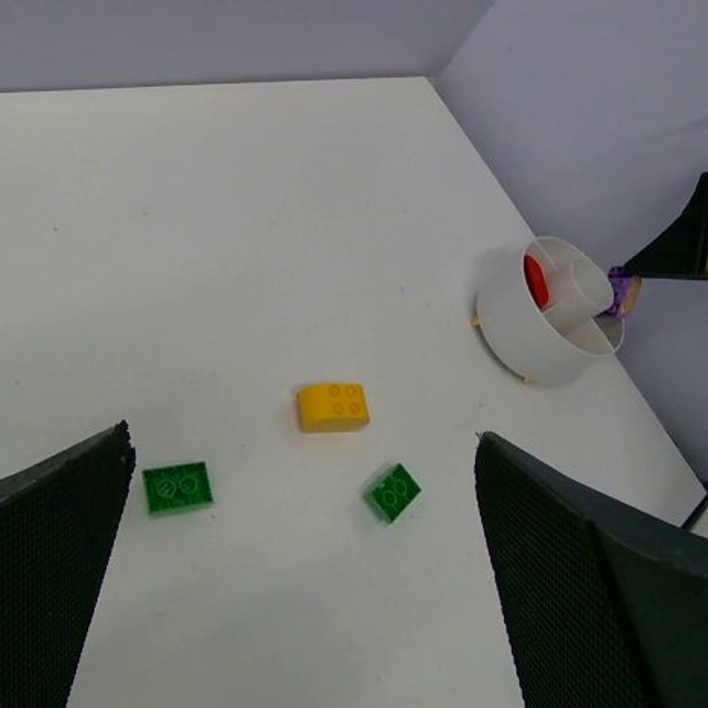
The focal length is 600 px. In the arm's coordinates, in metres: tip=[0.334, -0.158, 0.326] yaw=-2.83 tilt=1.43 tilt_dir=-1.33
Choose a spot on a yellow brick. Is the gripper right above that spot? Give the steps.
Yellow brick: pixel (331, 407)
Where the gripper would land: (103, 610)
Error right in the picture ~ 0.146 m
Error up in the picture ~ 0.167 m
Picture right, in the arm's axes = (cos(yaw), sin(yaw)) = (cos(-2.83), sin(-2.83)) = (-0.952, -0.307)
Picture up, in the arm's axes = (-sin(yaw), cos(yaw)) = (0.307, -0.952)
Move = error right * picture right + error up * picture up = 0.146 * (-0.952, -0.307) + 0.167 * (0.307, -0.952) = (-0.088, -0.204) m
Target = tip + move = (0.334, -0.158) + (-0.088, -0.204) = (0.246, -0.362) m
Distance to move = sqrt((-0.088)**2 + (-0.204)**2) = 0.222 m
Lined up (within 0.02 m)? 0.222 >= 0.02, so no
